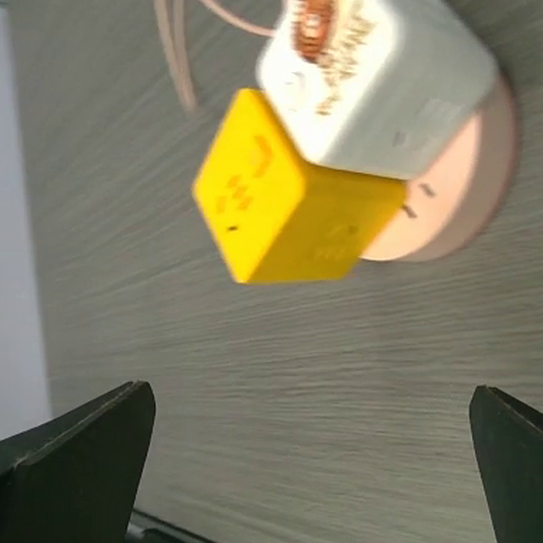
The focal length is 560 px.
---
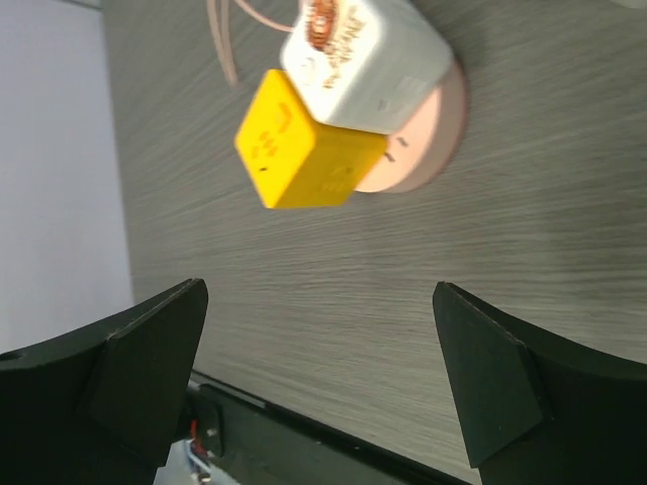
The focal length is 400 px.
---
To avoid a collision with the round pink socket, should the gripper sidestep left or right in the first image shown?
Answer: left
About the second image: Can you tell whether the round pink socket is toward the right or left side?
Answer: right
